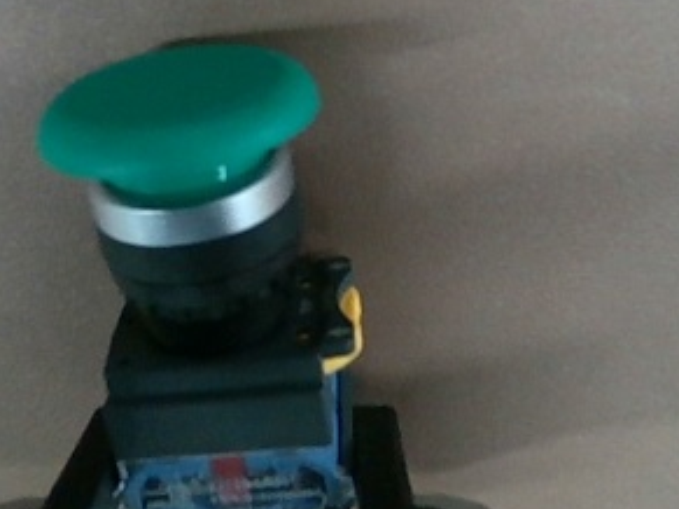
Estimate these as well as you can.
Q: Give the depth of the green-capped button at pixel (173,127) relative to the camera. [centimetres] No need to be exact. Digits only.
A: 12
